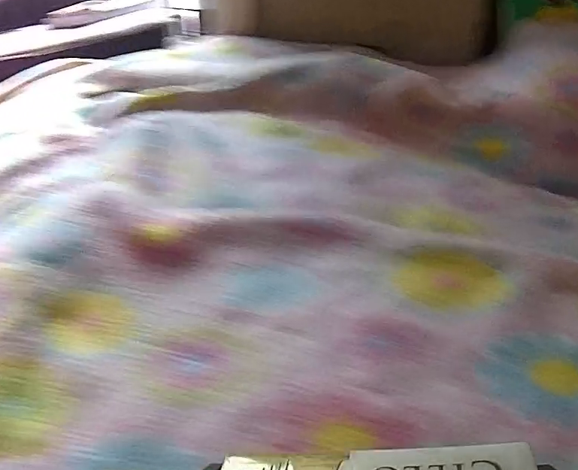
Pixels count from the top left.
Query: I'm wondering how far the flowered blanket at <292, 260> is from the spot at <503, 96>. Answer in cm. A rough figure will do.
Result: 30 centimeters
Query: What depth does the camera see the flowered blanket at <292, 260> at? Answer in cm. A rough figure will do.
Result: 30 centimeters
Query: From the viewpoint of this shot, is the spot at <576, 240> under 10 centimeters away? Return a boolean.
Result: false
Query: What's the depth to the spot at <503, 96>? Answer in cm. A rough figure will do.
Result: 48 centimeters
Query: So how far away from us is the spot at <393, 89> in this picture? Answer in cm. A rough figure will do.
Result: 52 centimeters
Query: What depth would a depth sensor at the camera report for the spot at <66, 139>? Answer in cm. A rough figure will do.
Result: 51 centimeters
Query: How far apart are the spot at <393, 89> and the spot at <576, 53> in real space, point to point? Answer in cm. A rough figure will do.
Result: 19 centimeters
